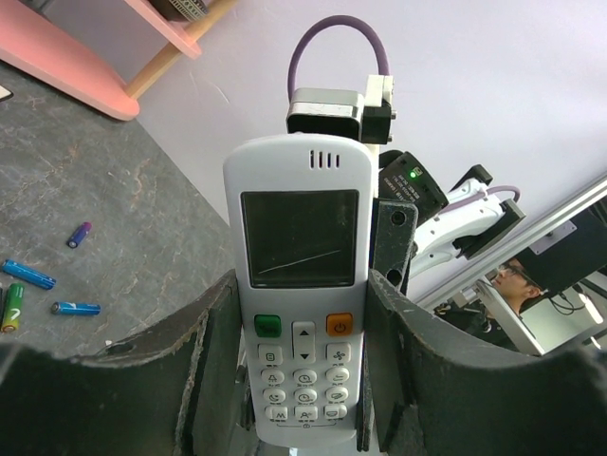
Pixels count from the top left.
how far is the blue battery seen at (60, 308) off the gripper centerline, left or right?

It's 22.1 cm left.

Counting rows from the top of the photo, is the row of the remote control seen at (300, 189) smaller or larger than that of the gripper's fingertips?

The row number is smaller for the remote control seen at (300, 189).

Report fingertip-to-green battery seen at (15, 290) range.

The gap is 29.0 cm.

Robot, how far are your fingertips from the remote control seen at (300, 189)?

Distance is 4.6 cm.

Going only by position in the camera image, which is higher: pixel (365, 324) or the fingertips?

The fingertips are higher in the camera image.

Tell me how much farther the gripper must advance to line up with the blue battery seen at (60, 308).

Estimated 7.9 cm.

